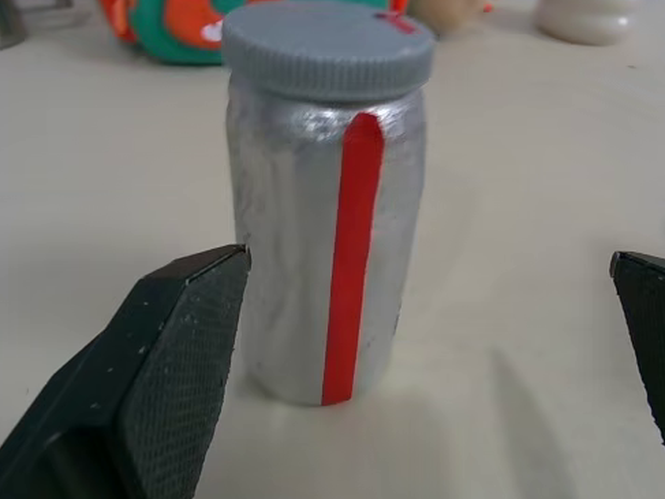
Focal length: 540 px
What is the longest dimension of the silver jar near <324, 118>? 117 mm
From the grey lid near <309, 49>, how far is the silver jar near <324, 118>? 14 mm
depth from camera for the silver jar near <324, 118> 116 mm
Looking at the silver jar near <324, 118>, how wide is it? 47 mm
